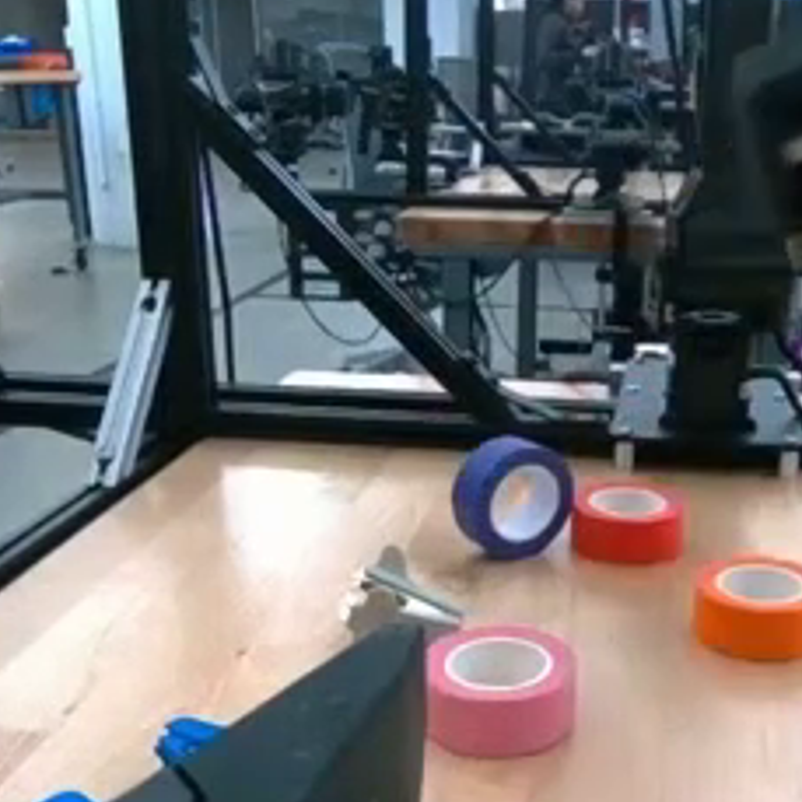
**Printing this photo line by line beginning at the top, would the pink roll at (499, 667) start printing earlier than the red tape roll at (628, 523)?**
No

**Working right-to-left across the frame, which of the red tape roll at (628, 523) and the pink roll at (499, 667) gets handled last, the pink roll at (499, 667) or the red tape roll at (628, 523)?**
The pink roll

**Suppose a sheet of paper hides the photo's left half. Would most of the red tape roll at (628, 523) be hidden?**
No

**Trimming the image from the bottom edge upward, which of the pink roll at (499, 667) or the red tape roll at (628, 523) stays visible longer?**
The red tape roll

